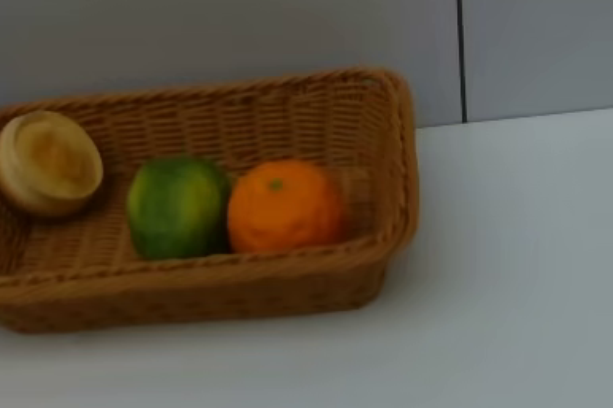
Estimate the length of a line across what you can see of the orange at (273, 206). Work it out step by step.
Actual size ≈ 6.8 cm
Opposite edges: (229, 206), (343, 206)
Size in pixels = 343 − 229 = 114 px
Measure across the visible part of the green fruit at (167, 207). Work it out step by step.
Actual size ≈ 5.9 cm
Opposite edges: (127, 210), (225, 204)
Size in pixels = √((225 − 127)² + (210 − 204)²) = 98 px
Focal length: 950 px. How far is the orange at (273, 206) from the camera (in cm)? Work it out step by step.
Distance from the camera = focal length × actual size ÷ size in pixels = 950 × 6.8 ÷ 114 = 56.7 cm
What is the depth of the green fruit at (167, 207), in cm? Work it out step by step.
Distance from the camera = focal length × actual size ÷ size in pixels = 950 × 5.9 ÷ 98 = 57.2 cm
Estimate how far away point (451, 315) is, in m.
0.577
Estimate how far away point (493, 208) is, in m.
0.644
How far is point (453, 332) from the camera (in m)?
0.566
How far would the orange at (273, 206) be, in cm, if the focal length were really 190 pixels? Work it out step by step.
Distance from the camera = focal length × actual size ÷ size in pixels = 190 × 6.8 ÷ 114 = 11.3 cm
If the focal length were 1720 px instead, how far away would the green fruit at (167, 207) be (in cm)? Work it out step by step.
Distance from the camera = focal length × actual size ÷ size in pixels = 1720 × 5.9 ÷ 98 = 103.6 cm
